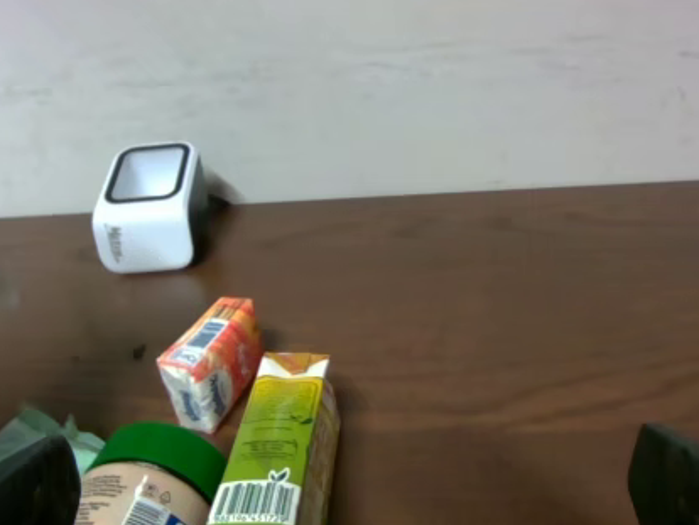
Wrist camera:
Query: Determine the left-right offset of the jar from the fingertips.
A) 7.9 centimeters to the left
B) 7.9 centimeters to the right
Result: A
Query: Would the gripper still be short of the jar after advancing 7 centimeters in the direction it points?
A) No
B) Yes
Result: B
